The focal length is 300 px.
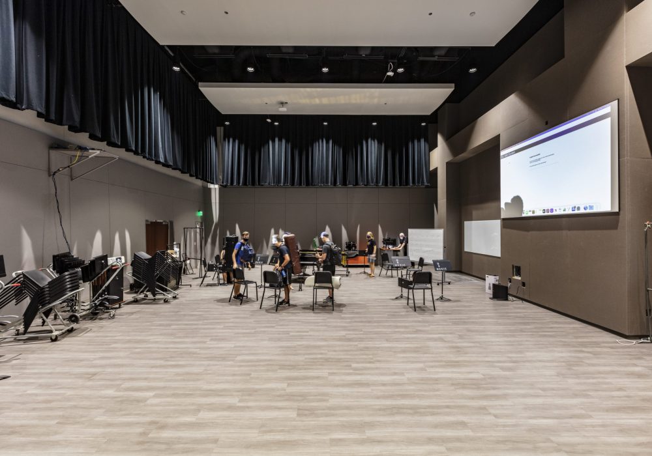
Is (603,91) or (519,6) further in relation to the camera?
(519,6)

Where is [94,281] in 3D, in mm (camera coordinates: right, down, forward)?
(-4622, 1063, 6062)

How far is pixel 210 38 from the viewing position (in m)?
7.05

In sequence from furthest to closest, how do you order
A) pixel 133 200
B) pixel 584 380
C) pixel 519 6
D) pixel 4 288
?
pixel 133 200 → pixel 519 6 → pixel 4 288 → pixel 584 380

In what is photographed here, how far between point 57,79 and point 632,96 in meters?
8.67

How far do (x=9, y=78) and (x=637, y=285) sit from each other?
909 centimetres

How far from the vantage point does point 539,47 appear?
22.1ft

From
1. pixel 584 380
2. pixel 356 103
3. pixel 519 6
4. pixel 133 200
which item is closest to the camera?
pixel 584 380

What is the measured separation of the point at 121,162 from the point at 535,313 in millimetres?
10229

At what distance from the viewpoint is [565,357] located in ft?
12.6

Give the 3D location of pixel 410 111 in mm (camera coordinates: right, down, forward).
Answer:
(3196, -4430, 11477)

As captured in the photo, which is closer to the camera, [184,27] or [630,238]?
[630,238]

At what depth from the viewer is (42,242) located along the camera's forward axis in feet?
18.1

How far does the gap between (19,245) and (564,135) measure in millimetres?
9705

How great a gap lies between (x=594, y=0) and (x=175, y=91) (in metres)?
9.41

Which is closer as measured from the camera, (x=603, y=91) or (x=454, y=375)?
(x=454, y=375)

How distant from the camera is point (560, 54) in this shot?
20.5ft

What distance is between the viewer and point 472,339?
14.7 feet

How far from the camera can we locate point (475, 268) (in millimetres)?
10062

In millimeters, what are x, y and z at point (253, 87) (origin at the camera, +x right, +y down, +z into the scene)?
(-2274, -4435, 9570)

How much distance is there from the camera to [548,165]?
5.91 meters

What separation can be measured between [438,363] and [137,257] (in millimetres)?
6492

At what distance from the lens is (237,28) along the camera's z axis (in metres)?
6.70
